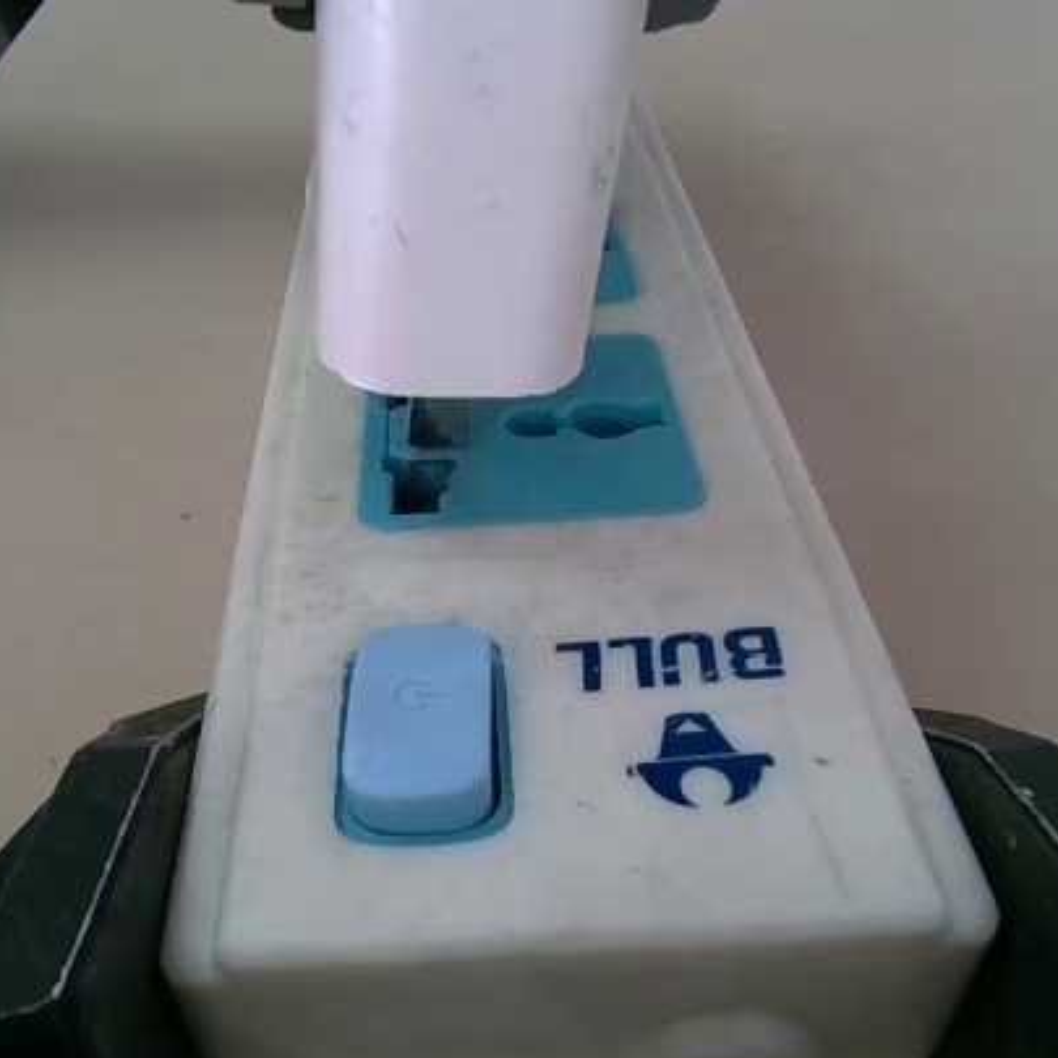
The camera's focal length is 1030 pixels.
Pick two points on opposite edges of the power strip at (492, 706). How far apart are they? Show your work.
Physical size ≈ 5.8 cm
Edges: (184, 841), (843, 554)
Size in the image = √((843 − 184)² + (841 − 554)²) = 719 px
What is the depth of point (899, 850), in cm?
6.8
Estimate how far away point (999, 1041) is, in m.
0.07
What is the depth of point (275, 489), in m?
0.10
